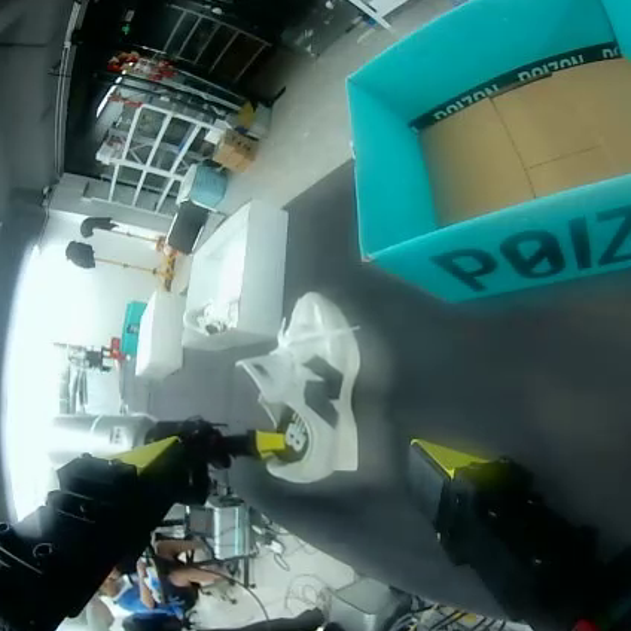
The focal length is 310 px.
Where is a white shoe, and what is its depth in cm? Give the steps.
Pixel: (304, 380)
Opposite edges: (288, 320), (331, 472)
Size in pixels = √((331 − 288)² + (472 − 320)²) = 158 px
Actual size ≈ 23.2 cm
Depth = focal length × actual size / size in pixels = 310 × 23.2 / 158 = 45.5 cm
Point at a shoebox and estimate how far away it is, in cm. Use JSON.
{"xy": [235, 152], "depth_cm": 286.5}
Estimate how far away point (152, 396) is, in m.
1.65
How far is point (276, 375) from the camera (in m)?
0.41
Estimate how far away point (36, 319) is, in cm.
327.1
